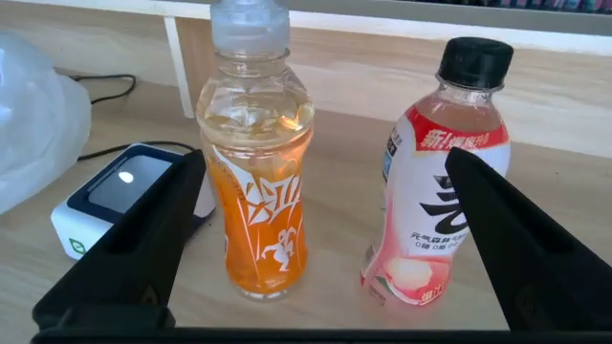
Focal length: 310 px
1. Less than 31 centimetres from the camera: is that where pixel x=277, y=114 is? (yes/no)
yes
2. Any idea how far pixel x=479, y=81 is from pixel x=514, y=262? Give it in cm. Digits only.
9.8
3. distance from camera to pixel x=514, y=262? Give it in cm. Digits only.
8.4
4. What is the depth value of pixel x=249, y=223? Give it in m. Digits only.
0.211
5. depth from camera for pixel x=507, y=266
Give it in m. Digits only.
0.087
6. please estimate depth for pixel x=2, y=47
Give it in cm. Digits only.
31.1
